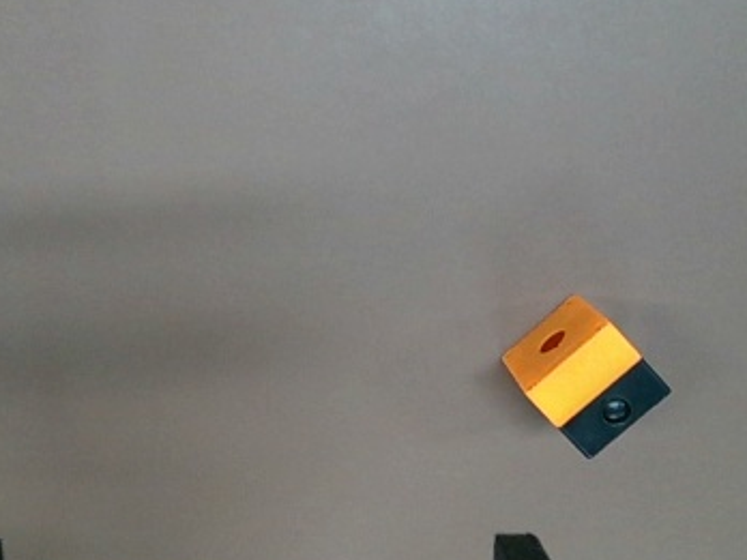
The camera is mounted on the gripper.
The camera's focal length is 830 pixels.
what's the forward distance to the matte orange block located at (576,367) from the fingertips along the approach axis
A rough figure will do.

Looks like 36 centimetres.

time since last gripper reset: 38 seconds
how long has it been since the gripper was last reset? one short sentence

it's been 38 seconds since the last gripper reset.

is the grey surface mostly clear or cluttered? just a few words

mostly clear

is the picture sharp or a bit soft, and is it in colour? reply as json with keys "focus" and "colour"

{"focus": "a bit soft", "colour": true}

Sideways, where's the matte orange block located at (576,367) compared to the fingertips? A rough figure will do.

Should be 19 centimetres right.

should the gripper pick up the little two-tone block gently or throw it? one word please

gently

